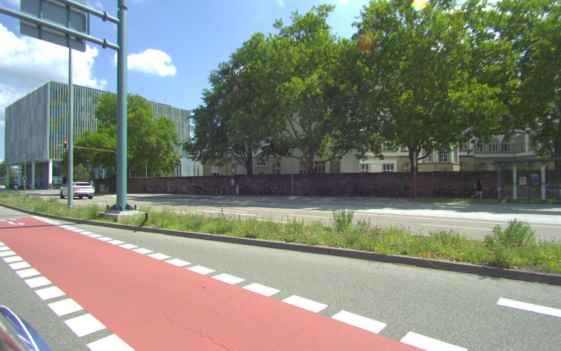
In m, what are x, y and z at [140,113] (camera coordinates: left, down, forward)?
(20.88, -8.96, 46.92)

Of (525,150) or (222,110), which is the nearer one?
(222,110)

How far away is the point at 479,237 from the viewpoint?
7786 mm

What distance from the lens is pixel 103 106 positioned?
5378 cm

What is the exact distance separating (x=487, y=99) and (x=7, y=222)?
26541 mm

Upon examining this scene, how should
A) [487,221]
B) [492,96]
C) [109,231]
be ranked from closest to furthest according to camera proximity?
[109,231], [487,221], [492,96]

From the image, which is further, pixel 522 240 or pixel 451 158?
pixel 451 158

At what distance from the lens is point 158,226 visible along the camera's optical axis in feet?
28.4

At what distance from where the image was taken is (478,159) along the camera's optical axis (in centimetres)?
5930

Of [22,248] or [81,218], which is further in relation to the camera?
[81,218]

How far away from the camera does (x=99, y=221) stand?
10424mm

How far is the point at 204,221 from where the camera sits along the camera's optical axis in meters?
9.73

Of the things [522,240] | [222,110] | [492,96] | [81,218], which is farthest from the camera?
[222,110]

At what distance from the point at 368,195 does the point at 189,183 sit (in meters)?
23.0

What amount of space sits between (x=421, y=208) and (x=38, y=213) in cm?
1940

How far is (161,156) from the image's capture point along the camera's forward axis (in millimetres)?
56248

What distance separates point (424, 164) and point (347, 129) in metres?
29.6

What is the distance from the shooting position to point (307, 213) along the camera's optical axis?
16.9m

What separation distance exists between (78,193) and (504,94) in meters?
37.1

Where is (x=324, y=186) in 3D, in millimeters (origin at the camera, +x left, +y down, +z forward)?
(-4354, 1071, 31395)

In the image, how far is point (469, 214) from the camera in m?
15.8

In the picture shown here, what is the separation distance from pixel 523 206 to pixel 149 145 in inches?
1833

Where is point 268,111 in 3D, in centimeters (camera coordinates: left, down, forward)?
(103, -544, 2786)
